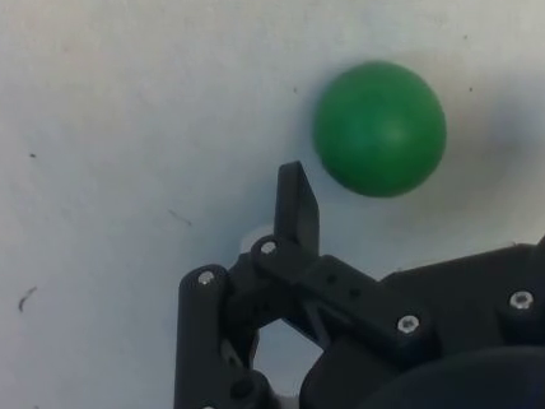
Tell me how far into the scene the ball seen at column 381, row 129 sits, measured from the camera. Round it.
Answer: About 24 cm.
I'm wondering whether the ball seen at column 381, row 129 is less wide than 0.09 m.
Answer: Yes.
